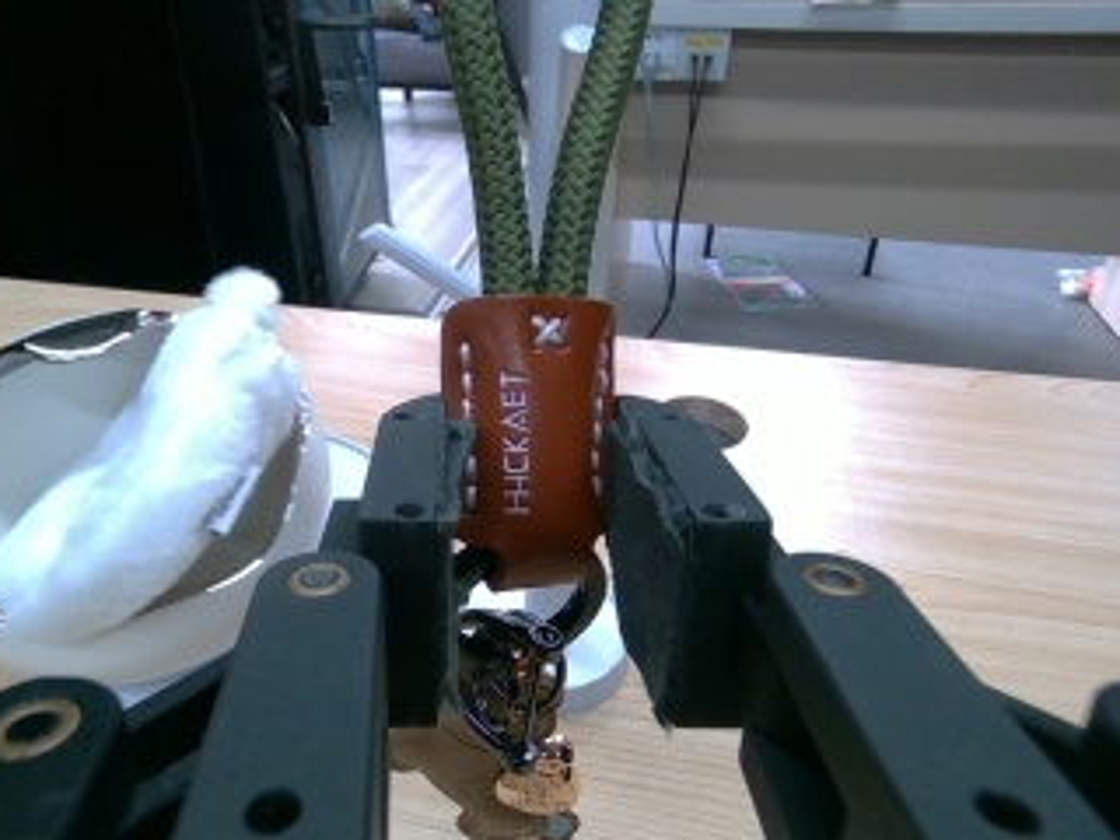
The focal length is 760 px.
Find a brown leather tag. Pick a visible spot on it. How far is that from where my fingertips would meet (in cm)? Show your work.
Where the fingertips would meet: pixel (531, 463), depth ~ 11.2 cm
Brown leather tag: pixel (526, 344), depth ~ 9.0 cm
Ahead = object depth - fingertip depth = 9.0 - 11.2 = -2.2 cm
Right of the fingertips ~ -0.2 cm
Down from the fingertips ~ -1.5 cm
Total distance = sqrt(ahead**2 + right**2 + down**2) = sqrt((-2.2)**2 + (-0.2)**2 + (-1.5)**2) = 2.7 cm
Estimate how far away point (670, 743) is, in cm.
25.7
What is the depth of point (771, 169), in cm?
133.2
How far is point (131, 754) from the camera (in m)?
0.061
